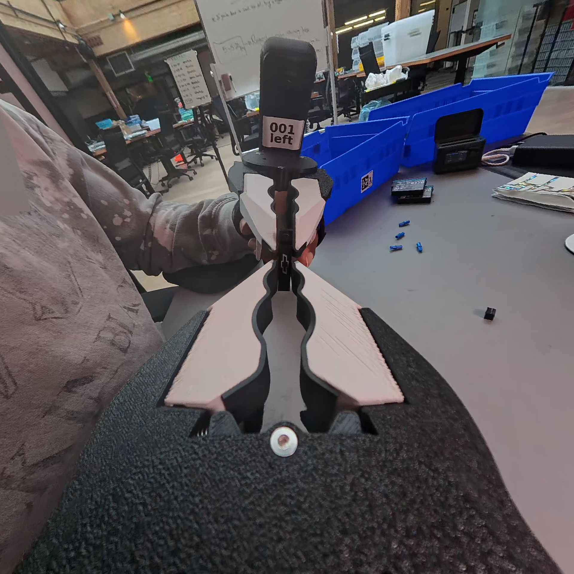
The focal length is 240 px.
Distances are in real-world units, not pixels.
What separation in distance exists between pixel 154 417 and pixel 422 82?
170.90 inches

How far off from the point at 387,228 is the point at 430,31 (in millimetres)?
4719

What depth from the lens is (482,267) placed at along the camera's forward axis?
0.893ft

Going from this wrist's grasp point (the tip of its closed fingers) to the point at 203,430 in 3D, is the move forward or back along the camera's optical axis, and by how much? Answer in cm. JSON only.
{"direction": "back", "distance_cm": 9.3}

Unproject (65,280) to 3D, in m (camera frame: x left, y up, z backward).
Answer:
(0.190, 0.006, -0.207)

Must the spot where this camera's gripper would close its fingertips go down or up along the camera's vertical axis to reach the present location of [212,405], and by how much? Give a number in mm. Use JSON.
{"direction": "down", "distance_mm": 45}

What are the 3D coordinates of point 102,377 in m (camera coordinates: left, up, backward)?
(0.154, -0.075, -0.200)

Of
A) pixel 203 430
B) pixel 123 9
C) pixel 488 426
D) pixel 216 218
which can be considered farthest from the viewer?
pixel 123 9

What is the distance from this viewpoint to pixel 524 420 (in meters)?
0.161

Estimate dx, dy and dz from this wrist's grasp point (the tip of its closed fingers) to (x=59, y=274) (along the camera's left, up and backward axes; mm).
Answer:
(193, -4, -52)

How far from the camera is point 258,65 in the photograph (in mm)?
1921

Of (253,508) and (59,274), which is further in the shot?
(59,274)

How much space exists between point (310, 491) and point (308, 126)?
14.815 ft

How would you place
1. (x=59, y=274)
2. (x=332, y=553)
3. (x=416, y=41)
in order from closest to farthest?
(x=332, y=553) < (x=59, y=274) < (x=416, y=41)

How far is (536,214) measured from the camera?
318 millimetres

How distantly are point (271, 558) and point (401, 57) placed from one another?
4.902 metres

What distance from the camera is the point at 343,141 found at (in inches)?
23.28

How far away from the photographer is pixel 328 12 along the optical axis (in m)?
4.682

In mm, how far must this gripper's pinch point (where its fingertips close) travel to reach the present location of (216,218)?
225

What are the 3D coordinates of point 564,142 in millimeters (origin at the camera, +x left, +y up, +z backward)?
(-460, 240, -399)

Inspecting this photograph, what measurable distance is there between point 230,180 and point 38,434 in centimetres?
22.3

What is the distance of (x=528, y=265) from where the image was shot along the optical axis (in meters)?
0.259

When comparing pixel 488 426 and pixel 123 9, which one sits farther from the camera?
pixel 123 9

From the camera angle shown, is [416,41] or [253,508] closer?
[253,508]

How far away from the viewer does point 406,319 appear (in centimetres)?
24.4

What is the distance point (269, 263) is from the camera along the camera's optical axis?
0.127m

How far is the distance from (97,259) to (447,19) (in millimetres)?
7493
